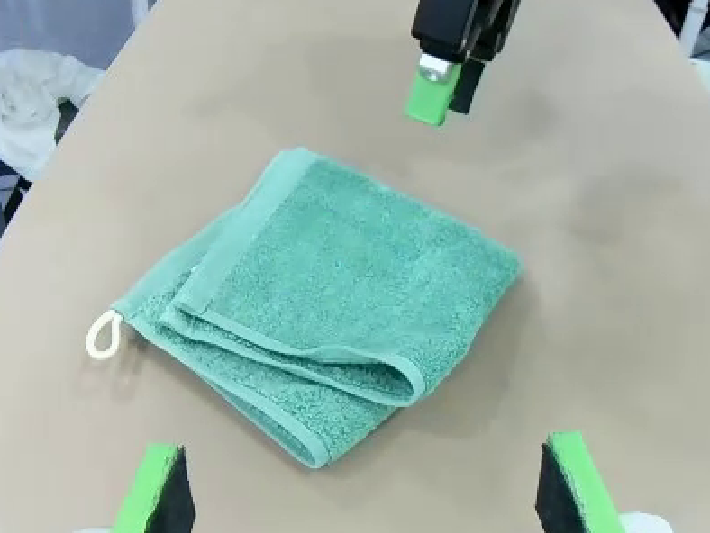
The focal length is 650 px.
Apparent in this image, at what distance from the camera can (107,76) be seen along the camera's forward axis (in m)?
0.581

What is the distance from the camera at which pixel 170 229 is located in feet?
1.451

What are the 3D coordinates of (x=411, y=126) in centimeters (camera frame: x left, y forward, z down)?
(-4.6, 52.3, -11.4)

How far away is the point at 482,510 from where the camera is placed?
0.314m

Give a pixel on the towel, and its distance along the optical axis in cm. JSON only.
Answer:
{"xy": [323, 294], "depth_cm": 38.7}

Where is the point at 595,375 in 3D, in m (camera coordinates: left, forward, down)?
(-0.143, 0.369, 0.065)

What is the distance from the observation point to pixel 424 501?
317 millimetres

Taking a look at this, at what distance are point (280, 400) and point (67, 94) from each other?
1.231 metres

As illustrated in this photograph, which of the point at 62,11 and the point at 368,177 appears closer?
the point at 368,177

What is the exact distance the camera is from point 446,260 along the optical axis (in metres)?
0.400

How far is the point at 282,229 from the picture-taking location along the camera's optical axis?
41.3cm

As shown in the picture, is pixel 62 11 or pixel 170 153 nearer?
pixel 170 153

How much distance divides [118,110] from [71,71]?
3.134 feet

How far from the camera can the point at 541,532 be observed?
0.305 m

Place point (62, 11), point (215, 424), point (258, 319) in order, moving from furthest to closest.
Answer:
point (62, 11) > point (258, 319) > point (215, 424)

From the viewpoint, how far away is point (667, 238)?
0.447 metres

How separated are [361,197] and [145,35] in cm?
36.1

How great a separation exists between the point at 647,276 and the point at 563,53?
29.9 centimetres
